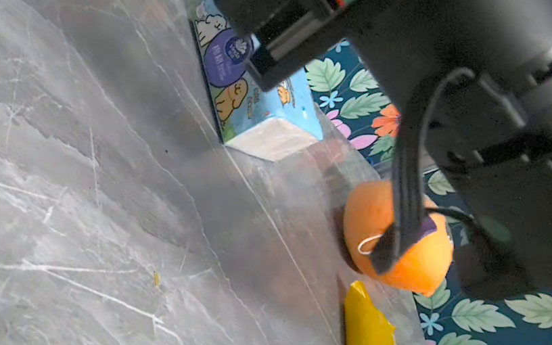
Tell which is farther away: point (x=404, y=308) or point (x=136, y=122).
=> Point (x=404, y=308)
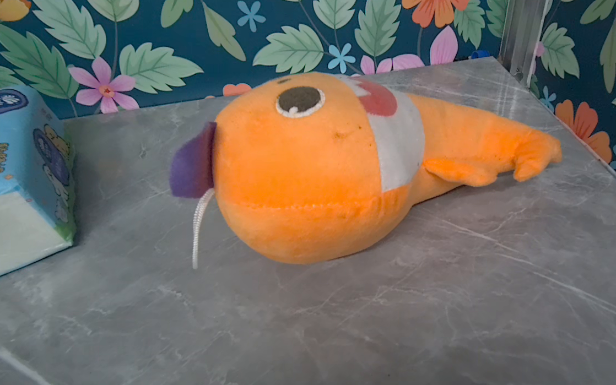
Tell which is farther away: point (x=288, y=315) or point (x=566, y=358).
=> Point (x=288, y=315)
